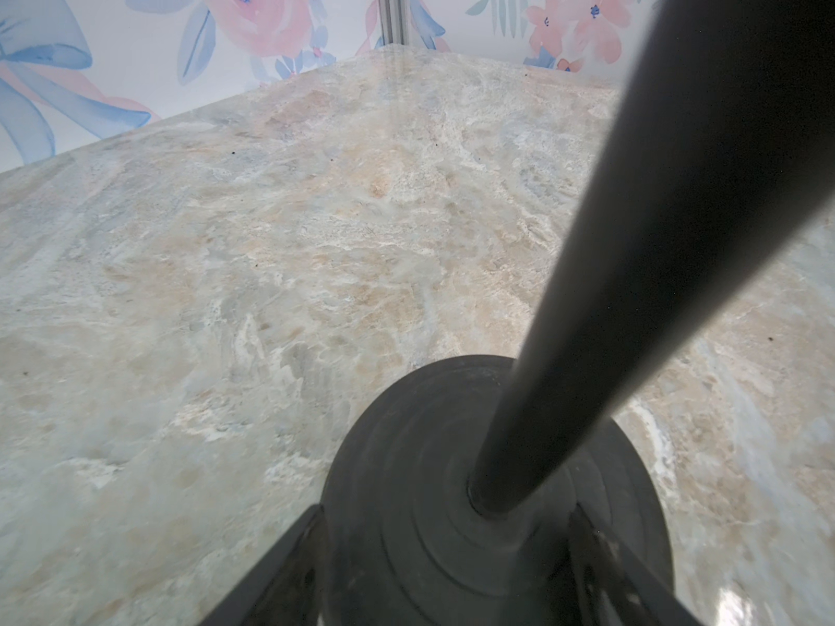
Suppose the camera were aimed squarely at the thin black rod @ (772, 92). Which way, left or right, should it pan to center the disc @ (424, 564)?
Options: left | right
left
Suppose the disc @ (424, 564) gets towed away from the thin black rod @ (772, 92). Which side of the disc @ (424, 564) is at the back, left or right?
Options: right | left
right
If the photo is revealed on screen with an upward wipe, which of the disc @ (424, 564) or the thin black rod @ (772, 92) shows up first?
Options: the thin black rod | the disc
the disc
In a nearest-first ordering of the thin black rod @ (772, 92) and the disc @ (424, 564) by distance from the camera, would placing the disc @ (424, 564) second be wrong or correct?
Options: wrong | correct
correct
